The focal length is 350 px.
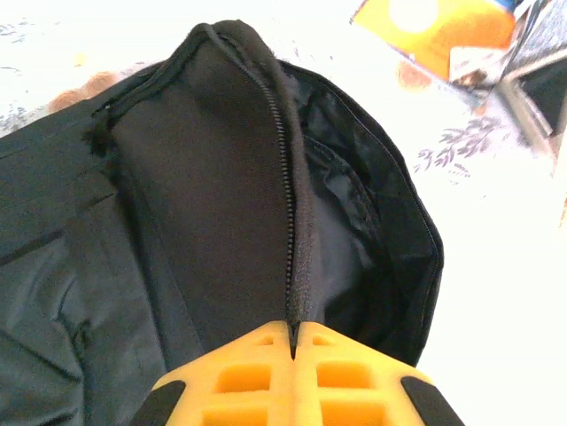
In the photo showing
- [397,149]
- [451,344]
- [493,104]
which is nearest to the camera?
[397,149]

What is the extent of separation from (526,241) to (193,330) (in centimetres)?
31.7

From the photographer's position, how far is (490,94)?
1.173ft

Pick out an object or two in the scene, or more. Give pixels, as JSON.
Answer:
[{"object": "bag", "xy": [204, 222]}]

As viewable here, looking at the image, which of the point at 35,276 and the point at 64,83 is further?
the point at 64,83

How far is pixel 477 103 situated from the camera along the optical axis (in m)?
0.352

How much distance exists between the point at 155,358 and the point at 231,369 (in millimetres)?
180

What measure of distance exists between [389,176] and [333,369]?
187mm

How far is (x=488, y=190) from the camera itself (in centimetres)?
34.1

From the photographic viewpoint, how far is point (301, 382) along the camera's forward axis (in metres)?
0.063

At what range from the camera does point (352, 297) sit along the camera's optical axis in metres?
0.301

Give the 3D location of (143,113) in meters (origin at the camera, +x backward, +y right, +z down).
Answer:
(-0.256, -0.107, -0.075)

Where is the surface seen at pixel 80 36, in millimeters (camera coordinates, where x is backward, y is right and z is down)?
(-379, -229, -196)

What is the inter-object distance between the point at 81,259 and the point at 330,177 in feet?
0.692

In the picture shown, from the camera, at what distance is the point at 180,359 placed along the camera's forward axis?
0.225 m

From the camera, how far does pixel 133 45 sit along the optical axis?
0.375 meters

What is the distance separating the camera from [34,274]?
9.42 inches

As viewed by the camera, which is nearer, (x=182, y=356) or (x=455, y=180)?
(x=182, y=356)
